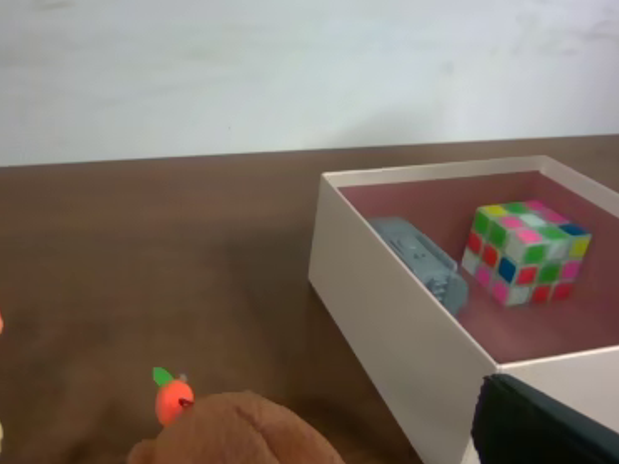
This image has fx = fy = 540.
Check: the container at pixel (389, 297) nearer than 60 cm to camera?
yes
